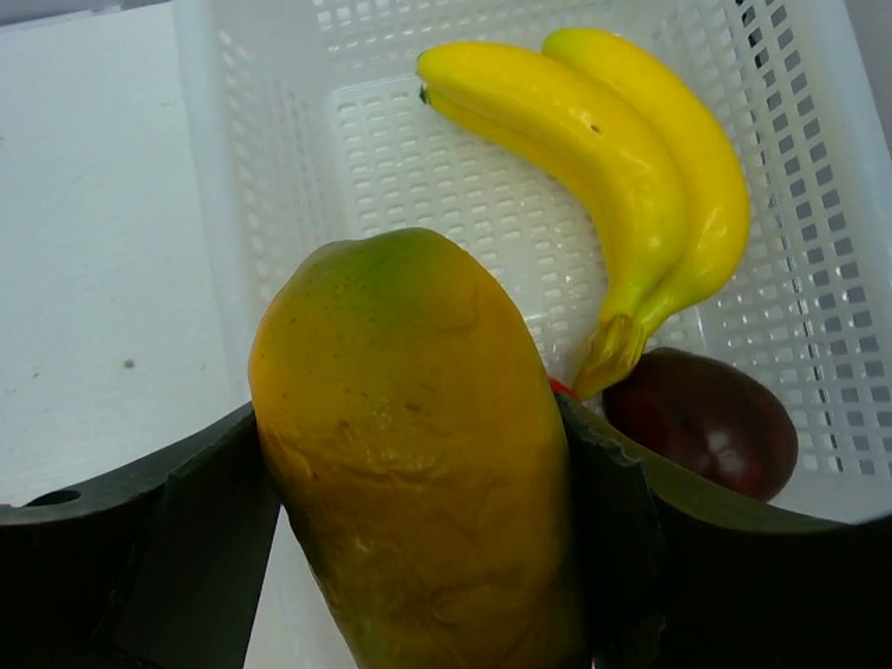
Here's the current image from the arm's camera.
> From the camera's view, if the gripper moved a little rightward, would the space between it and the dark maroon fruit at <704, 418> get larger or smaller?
smaller
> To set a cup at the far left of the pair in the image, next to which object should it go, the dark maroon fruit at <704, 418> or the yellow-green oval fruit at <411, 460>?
the yellow-green oval fruit
